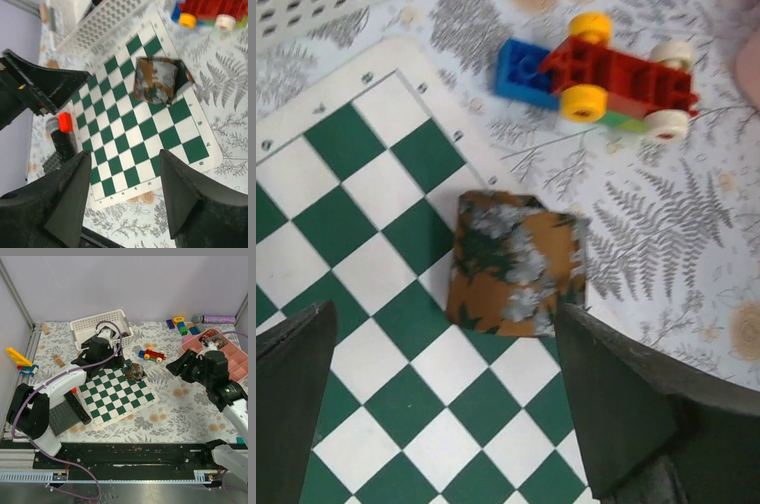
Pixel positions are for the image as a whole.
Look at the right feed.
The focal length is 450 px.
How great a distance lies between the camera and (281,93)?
0.828 ft

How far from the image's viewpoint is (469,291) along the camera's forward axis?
24.8 cm

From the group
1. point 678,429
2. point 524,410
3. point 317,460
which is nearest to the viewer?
point 678,429

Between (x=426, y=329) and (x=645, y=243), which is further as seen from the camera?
(x=645, y=243)

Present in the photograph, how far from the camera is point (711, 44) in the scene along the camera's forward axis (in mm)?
393

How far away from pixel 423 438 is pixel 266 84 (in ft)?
0.763

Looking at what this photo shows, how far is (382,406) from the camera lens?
262 mm

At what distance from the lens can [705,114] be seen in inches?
15.12

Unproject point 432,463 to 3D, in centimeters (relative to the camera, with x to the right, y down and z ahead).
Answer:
(-4.7, 13.0, 27.2)

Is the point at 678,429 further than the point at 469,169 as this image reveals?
No

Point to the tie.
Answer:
[516,268]

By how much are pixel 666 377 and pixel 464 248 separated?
169 millimetres

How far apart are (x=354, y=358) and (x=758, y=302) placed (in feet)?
1.056

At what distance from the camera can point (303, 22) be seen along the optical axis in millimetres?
244

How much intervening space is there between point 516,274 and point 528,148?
0.371 feet

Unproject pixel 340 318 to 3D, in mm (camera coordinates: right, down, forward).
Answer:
(-99, 39, 256)

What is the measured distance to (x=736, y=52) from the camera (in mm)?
403

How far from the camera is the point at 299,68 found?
25.8 centimetres
